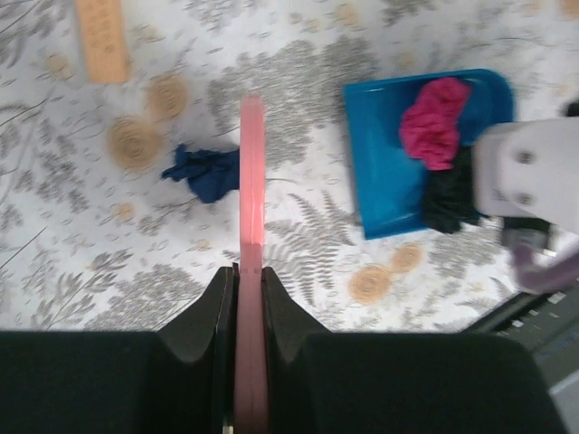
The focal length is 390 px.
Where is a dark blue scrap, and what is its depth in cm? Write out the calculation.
Pixel: (209, 167)
Opposite edges: (199, 197), (203, 150)
Size in pixels = √((203 - 199)² + (197 - 150)²) = 47 px
Physical size ≈ 3.6 cm
Distance from the camera = focal length · physical size / size in pixels = 390 · 3.6 / 47 = 29.9 cm
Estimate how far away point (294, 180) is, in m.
0.313
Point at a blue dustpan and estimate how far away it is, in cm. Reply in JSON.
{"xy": [390, 175], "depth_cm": 31.9}
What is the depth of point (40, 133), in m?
0.269
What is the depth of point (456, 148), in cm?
28.6
